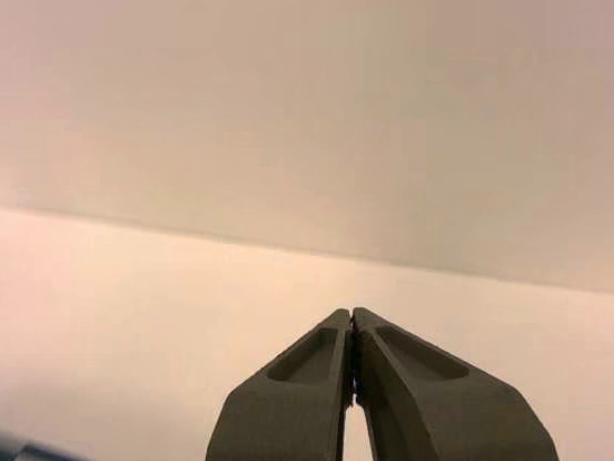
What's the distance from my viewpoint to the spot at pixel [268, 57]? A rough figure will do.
It's about 52 centimeters away.
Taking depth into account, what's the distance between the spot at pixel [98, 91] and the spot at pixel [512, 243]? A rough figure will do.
About 55 centimeters, straight-line.
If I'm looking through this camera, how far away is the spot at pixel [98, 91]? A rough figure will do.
Estimated at 60 centimeters.
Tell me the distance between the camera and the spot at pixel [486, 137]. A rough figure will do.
Roughly 51 centimeters.
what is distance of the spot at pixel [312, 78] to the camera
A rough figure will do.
The depth is 52 centimeters.
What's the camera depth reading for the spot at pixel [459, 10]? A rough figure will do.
I'd estimate 44 centimeters.
